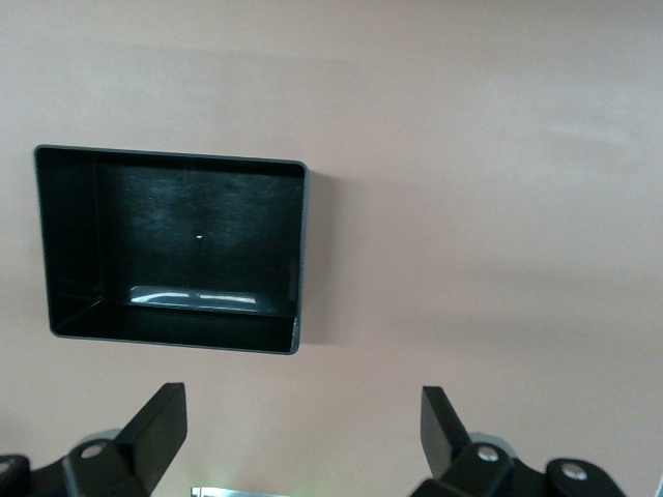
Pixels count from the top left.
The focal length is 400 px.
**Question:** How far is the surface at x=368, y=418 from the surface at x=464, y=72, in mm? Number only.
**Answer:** 505

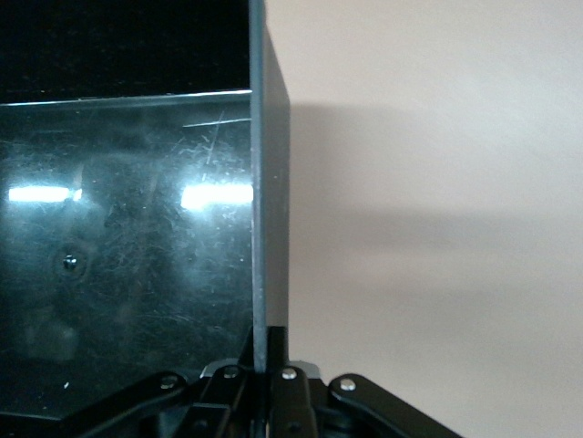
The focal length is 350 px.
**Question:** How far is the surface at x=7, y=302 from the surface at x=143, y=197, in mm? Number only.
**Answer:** 136

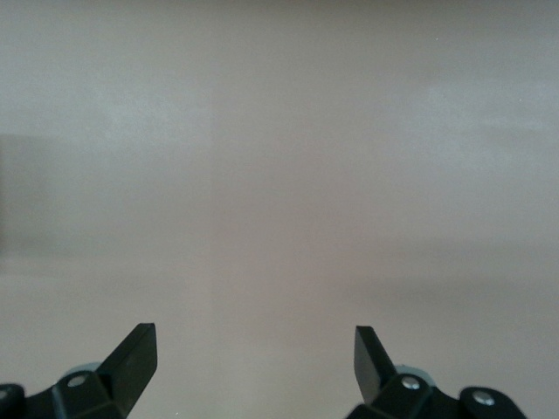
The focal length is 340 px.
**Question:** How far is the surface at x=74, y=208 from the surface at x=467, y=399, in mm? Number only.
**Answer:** 621

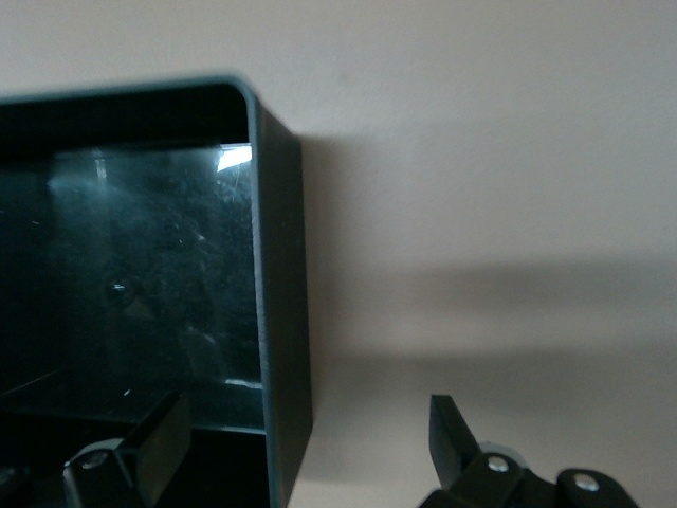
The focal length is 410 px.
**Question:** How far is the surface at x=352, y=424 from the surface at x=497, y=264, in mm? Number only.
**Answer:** 145

